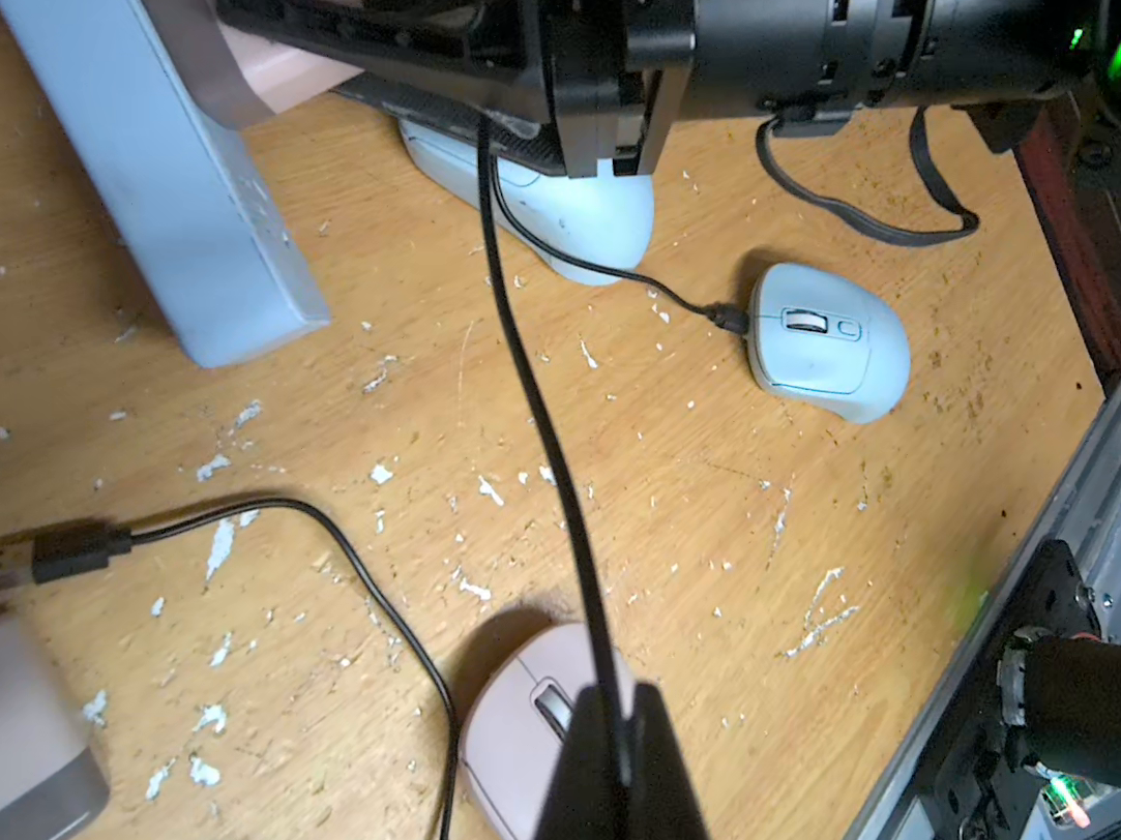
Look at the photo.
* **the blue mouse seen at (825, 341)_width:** 57 millimetres
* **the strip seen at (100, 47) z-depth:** 153 millimetres
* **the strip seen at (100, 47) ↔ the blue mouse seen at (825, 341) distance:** 269 millimetres
